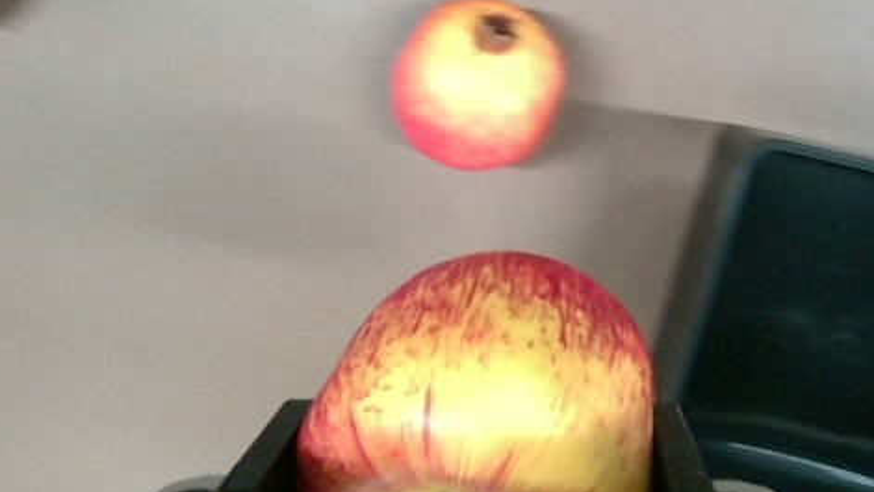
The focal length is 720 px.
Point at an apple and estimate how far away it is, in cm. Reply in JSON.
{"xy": [475, 435], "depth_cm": 11.9}
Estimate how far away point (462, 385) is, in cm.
12.2
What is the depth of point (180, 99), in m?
0.390
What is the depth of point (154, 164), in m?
0.401
